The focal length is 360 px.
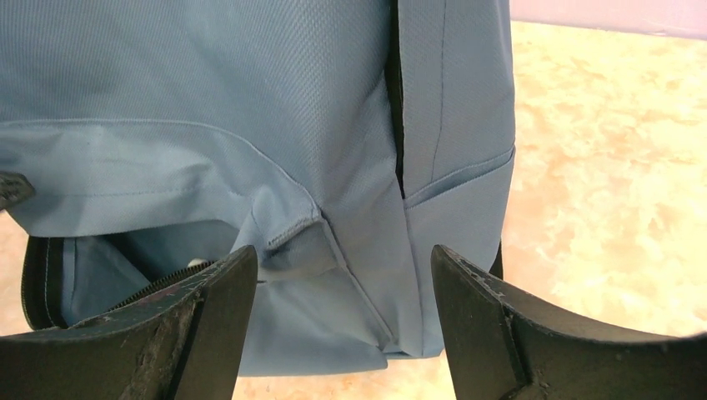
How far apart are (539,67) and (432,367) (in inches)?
14.89

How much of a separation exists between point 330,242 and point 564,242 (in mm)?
284

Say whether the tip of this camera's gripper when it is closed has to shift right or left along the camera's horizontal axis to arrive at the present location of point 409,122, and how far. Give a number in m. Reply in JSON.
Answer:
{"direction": "right", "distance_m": 0.024}

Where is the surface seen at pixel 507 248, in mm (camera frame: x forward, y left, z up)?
(345, -148, -44)

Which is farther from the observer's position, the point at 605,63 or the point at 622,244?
the point at 605,63

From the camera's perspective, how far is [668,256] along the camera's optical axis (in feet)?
1.052

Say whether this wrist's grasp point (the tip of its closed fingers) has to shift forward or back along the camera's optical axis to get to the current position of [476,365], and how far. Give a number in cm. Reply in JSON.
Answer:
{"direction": "back", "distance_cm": 5.1}

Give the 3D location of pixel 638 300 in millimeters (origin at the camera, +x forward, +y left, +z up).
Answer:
(308, -246, -85)

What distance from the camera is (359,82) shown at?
0.119 meters

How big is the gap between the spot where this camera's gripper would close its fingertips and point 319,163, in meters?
0.040

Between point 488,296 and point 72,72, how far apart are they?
205 millimetres

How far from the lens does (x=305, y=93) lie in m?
0.116

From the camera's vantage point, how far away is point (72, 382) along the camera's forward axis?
52 millimetres

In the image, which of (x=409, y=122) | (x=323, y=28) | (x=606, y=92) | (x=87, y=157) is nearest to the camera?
(x=323, y=28)

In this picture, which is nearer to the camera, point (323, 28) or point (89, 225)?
point (323, 28)

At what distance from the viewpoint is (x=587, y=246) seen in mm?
335

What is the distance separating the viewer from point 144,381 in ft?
0.218

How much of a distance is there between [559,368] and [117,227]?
0.222m

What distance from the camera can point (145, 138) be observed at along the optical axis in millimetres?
192

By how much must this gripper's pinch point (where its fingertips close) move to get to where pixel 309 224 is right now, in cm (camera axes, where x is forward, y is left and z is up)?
(-0.5, 1.4, 1.2)

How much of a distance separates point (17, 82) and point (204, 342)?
17.2 centimetres

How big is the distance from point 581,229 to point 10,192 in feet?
1.391

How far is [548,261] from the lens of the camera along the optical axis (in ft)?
1.096

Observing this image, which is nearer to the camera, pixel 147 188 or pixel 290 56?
pixel 290 56

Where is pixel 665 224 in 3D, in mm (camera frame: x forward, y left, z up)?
(334, -293, -21)

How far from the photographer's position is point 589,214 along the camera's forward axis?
349mm

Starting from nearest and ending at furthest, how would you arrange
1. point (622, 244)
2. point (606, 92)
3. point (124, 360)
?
point (124, 360) → point (622, 244) → point (606, 92)
